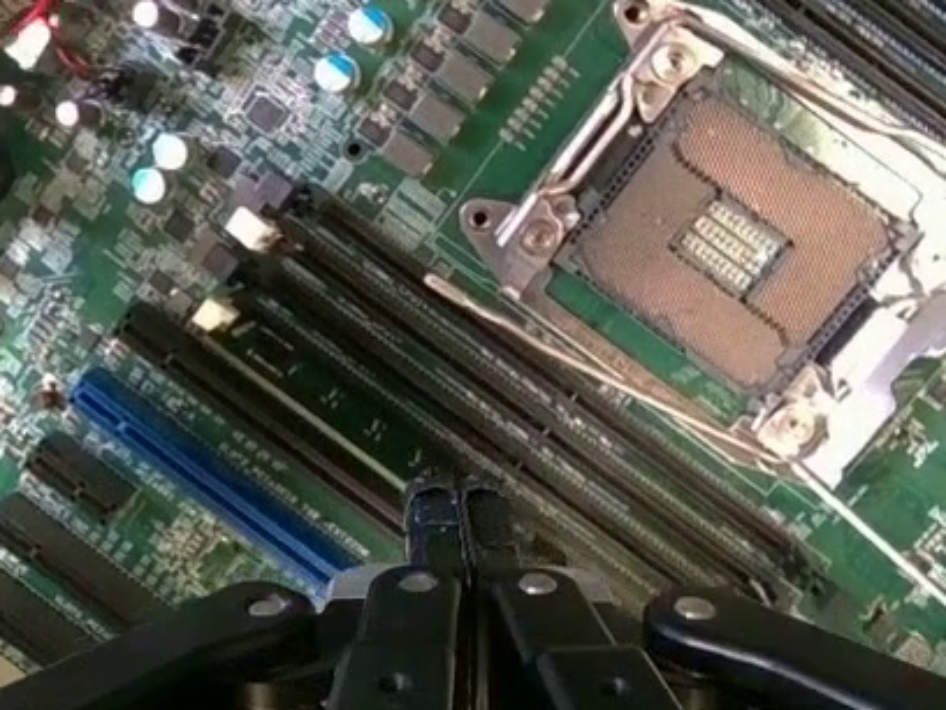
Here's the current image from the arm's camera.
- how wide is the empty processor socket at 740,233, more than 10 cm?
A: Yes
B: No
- B
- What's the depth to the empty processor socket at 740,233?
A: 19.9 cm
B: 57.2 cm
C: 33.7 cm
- A
